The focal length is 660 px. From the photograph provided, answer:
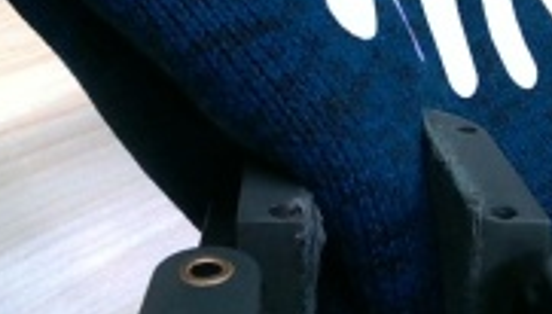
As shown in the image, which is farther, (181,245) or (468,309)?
(181,245)

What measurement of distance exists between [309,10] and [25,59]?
0.284m

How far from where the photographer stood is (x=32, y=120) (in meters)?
0.317

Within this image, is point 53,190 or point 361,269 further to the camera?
point 53,190

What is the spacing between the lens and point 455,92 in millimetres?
118

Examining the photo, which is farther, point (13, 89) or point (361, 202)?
point (13, 89)

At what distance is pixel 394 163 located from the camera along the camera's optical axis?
0.088m

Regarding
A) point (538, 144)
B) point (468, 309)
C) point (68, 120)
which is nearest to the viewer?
point (468, 309)

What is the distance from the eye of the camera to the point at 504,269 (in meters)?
0.075

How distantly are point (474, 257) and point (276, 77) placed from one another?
0.032 metres

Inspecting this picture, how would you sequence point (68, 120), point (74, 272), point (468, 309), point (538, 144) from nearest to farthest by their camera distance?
point (468, 309) < point (538, 144) < point (74, 272) < point (68, 120)

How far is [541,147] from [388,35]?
5.1 cm

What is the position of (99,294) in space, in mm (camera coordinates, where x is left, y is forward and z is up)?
(72, 277, -56)

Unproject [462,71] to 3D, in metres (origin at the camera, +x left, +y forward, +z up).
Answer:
(-0.035, 0.121, 0.016)

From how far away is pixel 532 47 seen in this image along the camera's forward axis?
0.139 meters

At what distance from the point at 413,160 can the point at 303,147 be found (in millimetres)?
17

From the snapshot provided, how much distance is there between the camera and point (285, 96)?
8.2 centimetres

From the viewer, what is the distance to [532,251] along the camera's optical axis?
0.240 feet

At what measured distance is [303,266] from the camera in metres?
0.077

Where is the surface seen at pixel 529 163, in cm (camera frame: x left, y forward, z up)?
(-4.8, 12.4, -0.1)

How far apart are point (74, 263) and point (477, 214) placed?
23.5cm

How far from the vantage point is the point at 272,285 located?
0.254ft

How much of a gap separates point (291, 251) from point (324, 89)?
2.1 centimetres
